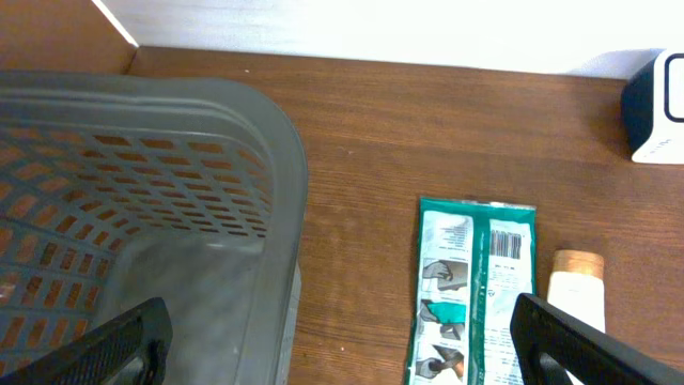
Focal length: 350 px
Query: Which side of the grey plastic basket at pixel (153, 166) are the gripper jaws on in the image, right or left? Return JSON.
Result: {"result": "right"}
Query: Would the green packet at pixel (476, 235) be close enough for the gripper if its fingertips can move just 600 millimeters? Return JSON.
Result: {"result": true}
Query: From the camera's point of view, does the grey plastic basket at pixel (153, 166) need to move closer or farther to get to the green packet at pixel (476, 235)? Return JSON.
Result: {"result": "farther"}
